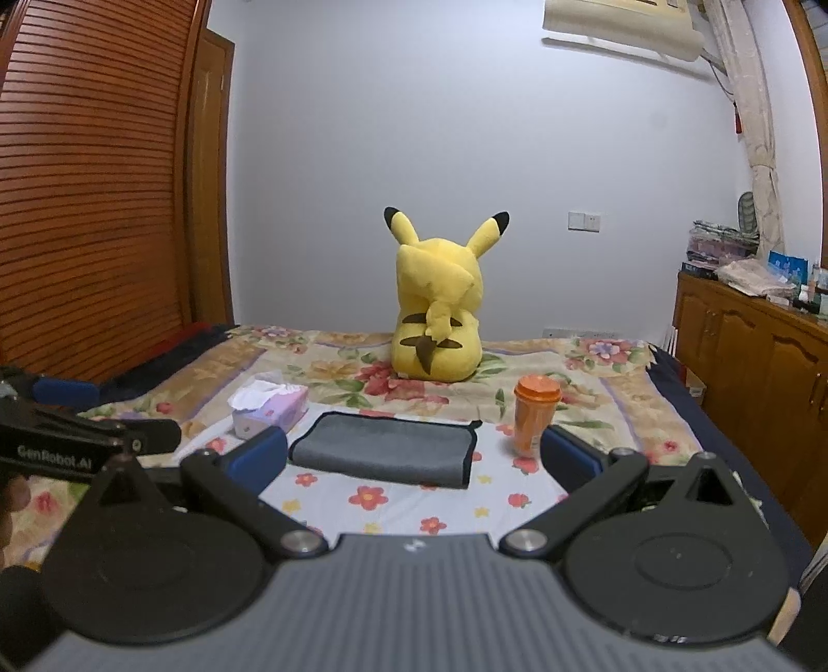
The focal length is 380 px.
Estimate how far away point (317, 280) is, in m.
1.98
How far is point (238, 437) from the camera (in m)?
0.63
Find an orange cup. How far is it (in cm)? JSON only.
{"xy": [536, 393], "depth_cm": 57.8}
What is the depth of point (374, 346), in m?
1.17
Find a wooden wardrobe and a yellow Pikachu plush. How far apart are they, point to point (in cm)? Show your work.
Wooden wardrobe: pixel (116, 260), depth ≈ 73.5 cm
Yellow Pikachu plush: pixel (435, 344), depth ≈ 89.6 cm
Gap in the image plane ≈ 83.4 cm
Depth gap = 89.6 - 73.5 = 16.1 cm
Straight-line distance = √(gap in the image plane² + depth gap²) = √(83.4² + 16.1²) = 84.9 cm
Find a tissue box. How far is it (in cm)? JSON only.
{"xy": [280, 411], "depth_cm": 63.9}
